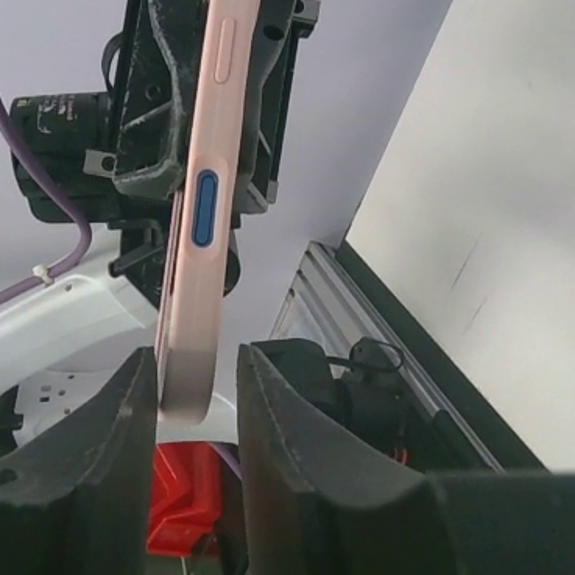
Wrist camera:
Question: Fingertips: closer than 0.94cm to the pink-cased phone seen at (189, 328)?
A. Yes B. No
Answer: B

